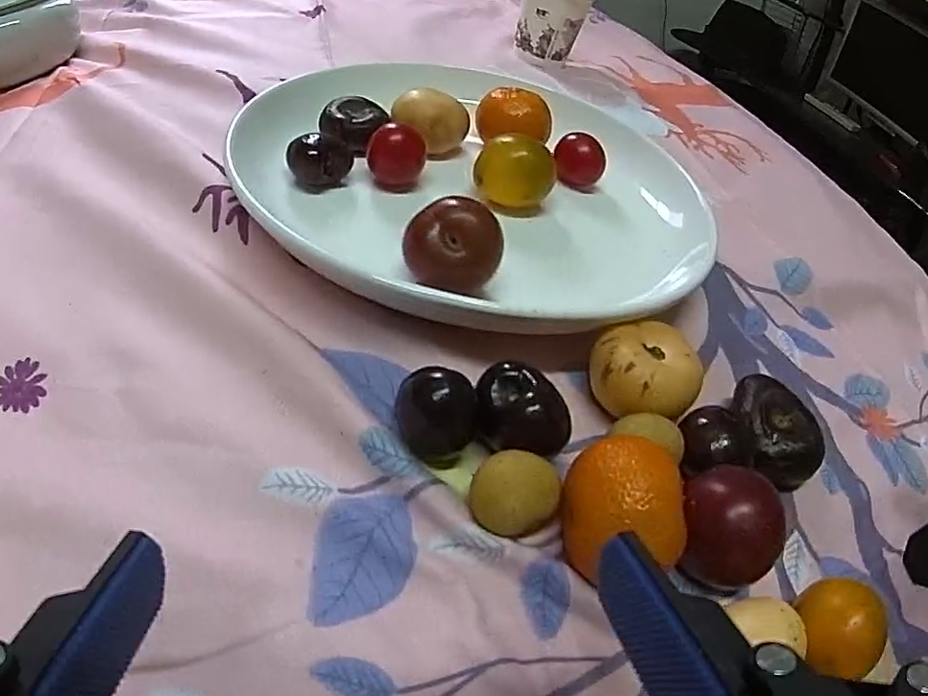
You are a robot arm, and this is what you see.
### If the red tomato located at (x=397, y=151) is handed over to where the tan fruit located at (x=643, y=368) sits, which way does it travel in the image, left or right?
right

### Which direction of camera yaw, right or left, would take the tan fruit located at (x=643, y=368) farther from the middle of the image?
left

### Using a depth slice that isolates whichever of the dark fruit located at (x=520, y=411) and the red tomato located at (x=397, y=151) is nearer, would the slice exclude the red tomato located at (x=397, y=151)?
yes

